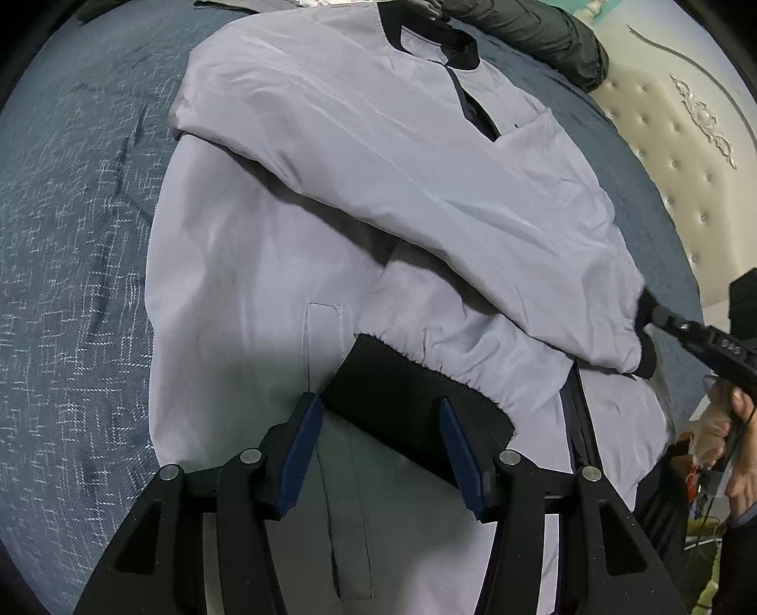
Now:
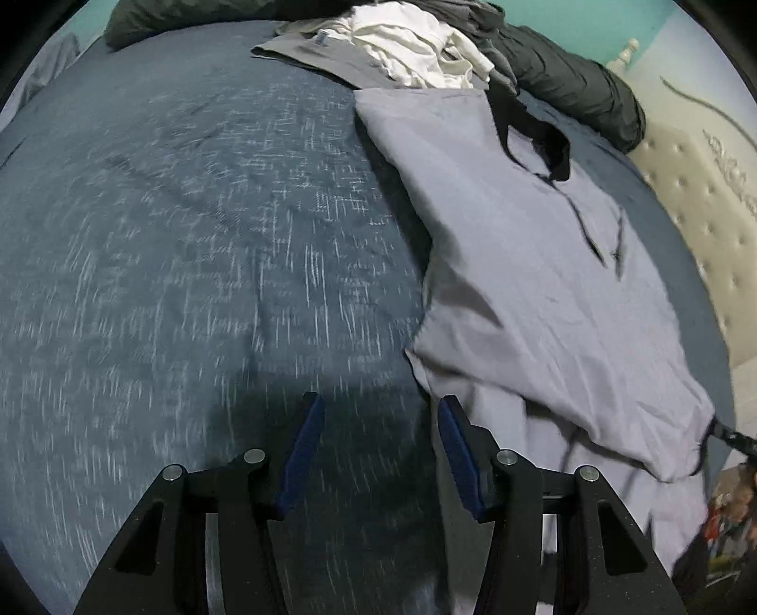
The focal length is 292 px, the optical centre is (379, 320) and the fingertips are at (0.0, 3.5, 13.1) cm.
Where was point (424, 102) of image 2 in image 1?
[301, 11]
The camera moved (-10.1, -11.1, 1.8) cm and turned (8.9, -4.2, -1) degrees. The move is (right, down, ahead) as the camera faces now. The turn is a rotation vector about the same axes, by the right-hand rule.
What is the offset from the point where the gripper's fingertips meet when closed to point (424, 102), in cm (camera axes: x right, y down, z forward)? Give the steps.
Match in image 1: (301, 11)
Lens distortion: too large to triangulate
Depth by eye ~ 20.5 cm
Right of the camera ~ 4.0 cm
Down from the camera ~ -19.5 cm
From the fingertips = (right, down, depth) - fingertips = (4.0, -19.5, 20.5) - (0.0, 3.5, 13.1) = (4.0, -23.0, 7.4) cm
Would closing now pinch that exact spot? no
